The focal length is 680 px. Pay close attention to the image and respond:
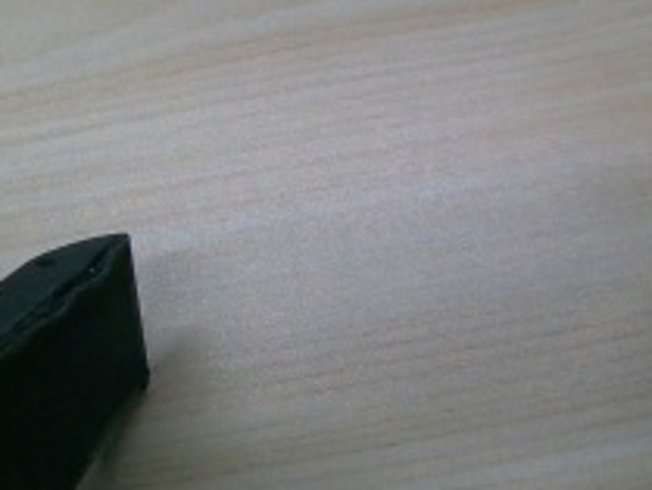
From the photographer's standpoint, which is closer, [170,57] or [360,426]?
[360,426]

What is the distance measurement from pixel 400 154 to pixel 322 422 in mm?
46

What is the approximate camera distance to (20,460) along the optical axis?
0.067 metres

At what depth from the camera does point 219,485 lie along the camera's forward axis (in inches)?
3.81

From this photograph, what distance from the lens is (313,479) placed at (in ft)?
0.314

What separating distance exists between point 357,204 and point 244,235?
0.019m

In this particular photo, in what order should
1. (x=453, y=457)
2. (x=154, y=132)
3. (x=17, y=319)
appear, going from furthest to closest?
(x=154, y=132) > (x=453, y=457) > (x=17, y=319)

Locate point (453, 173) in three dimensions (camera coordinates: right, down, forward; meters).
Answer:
(0.022, -0.012, 0.113)

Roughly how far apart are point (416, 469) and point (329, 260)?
0.113ft

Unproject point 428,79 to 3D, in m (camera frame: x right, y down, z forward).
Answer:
(0.019, -0.030, 0.121)

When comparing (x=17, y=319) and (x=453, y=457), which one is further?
(x=453, y=457)

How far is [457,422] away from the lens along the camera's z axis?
0.097 m

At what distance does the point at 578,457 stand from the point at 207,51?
0.310 ft

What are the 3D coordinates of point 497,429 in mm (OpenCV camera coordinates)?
(25, 26, 96)

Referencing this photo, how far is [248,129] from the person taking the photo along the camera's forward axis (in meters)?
0.120

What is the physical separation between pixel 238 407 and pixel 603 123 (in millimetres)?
77

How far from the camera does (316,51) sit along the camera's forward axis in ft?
0.413

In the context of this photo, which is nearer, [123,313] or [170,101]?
[123,313]

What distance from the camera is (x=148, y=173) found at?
118 mm

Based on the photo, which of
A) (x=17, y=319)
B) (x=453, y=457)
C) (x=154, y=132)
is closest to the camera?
(x=17, y=319)

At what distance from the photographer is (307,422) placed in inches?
3.89

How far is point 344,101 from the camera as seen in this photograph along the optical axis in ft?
0.396
